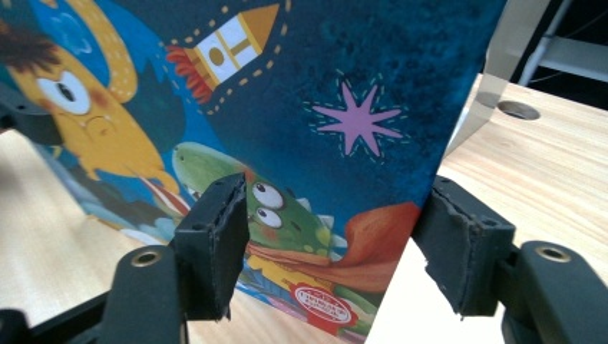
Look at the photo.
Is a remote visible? Nope.
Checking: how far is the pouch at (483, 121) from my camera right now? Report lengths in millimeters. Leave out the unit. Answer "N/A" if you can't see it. N/A
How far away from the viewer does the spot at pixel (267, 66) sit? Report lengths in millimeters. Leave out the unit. 74
